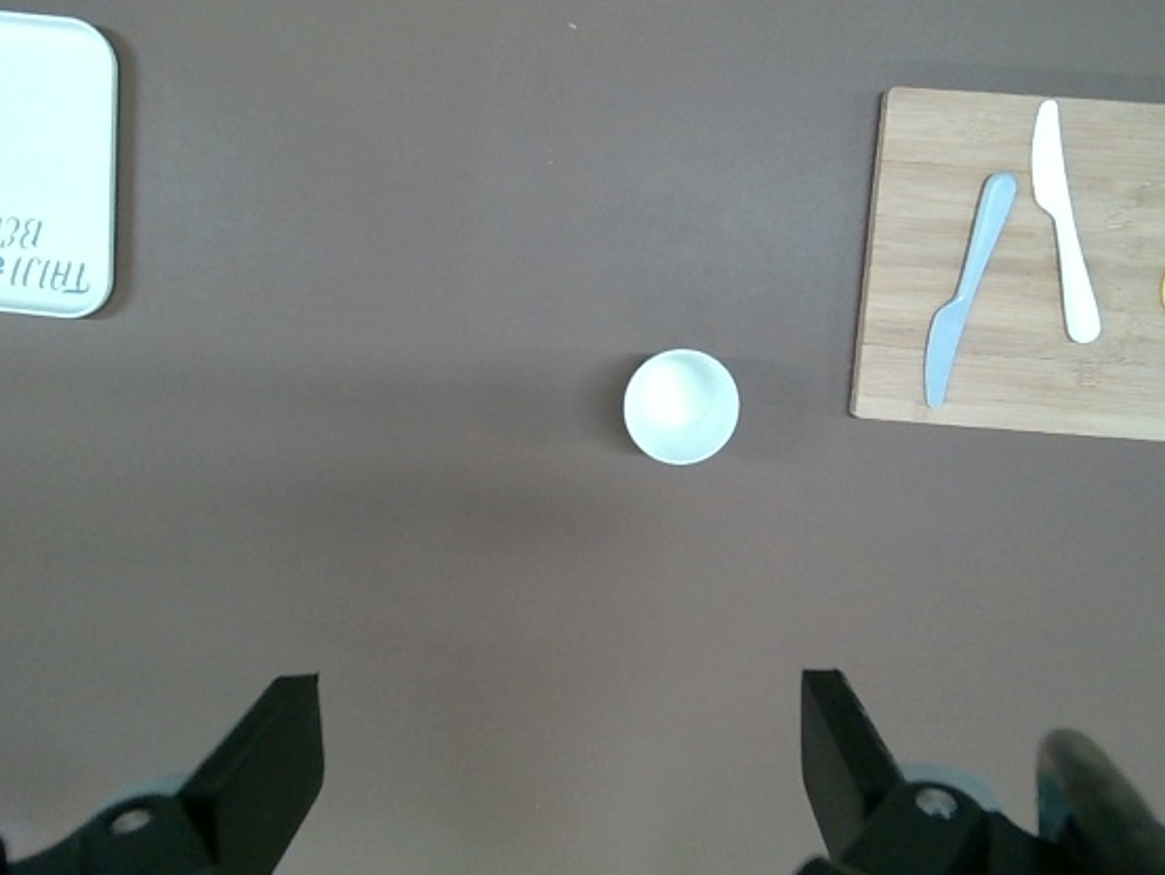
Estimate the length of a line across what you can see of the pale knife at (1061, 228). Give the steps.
Physical size ~ 16.8 cm
Edges: (1038, 114), (1084, 341)
Size in the image = sqrt((1084 - 1038)**2 + (341 - 114)**2) = 232 px
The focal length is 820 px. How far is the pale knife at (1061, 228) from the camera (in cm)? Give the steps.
Depth = focal length * physical size / size in the image = 820 * 16.8 / 232 = 59.4 cm
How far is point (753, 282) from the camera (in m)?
0.609
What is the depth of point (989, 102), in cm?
58.0
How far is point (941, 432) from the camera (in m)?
0.617
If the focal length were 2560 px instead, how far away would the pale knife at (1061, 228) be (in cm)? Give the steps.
Depth = focal length * physical size / size in the image = 2560 * 16.8 / 232 = 185.4 cm
